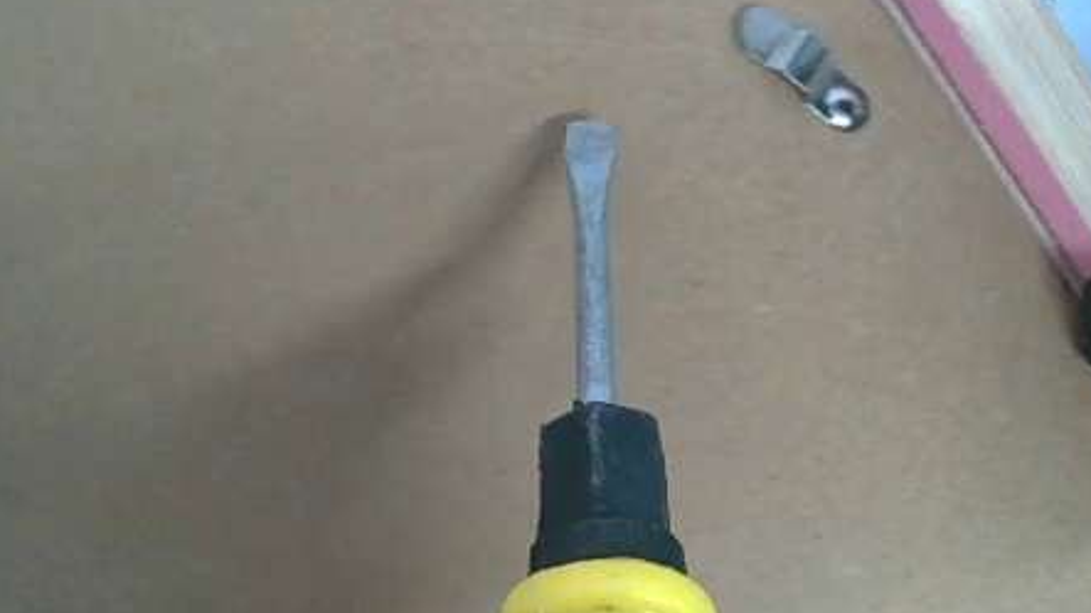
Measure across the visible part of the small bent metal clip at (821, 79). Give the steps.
Physical size ≈ 2.4 cm
Endpoints: (741, 9), (865, 117)
Size in the image = √((865 − 741)² + (117 − 9)²) = 164 px
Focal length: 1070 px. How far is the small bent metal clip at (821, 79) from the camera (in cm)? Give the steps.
Depth = focal length × physical size ÷ size in the image = 1070 × 2.4 ÷ 164 = 15.7 cm
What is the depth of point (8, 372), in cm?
12.8
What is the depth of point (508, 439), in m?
0.139
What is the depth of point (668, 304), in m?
0.145
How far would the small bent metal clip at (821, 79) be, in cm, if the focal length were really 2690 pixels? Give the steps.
Depth = focal length × physical size ÷ size in the image = 2690 × 2.4 ÷ 164 = 39.4 cm
